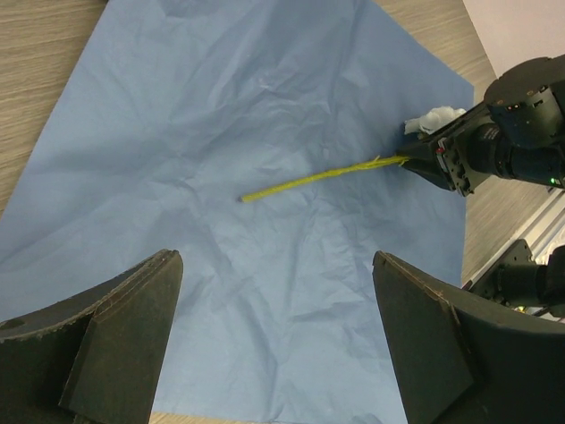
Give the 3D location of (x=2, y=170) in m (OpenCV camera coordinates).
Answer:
(-0.225, -0.033, 0.279)

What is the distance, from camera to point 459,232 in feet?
1.73

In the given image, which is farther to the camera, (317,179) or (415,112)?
(415,112)

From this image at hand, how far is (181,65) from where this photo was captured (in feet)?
1.12

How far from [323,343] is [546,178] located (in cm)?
27.5

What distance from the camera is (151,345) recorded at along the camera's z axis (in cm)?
11.4

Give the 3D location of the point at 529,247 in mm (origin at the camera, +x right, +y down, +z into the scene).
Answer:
(435, 62, 609)

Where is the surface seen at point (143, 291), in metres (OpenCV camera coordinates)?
(-0.043, 0.024, 0.108)

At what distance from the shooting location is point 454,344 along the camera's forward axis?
3.13 inches

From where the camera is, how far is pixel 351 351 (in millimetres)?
398

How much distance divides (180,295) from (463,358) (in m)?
0.28

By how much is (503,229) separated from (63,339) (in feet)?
2.17

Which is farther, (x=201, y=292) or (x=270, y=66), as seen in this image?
(x=270, y=66)

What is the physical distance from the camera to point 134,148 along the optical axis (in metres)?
0.32

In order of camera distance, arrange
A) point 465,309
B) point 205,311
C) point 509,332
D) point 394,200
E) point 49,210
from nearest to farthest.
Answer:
point 509,332 < point 465,309 < point 49,210 < point 205,311 < point 394,200

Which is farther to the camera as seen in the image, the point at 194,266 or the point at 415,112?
the point at 415,112

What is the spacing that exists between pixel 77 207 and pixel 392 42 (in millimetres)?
481

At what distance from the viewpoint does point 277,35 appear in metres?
0.41

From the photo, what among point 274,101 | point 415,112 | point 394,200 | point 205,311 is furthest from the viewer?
point 415,112

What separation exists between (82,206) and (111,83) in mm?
110

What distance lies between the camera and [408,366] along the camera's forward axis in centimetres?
10.7

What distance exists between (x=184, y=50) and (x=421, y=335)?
0.34m

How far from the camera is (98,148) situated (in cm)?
30.4
